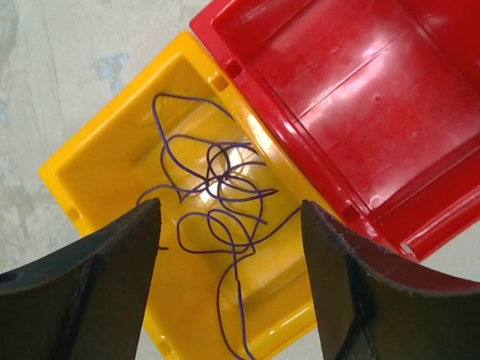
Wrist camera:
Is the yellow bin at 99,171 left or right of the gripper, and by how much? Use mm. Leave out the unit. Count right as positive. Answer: -87
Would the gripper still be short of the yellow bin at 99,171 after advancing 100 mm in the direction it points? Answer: No.
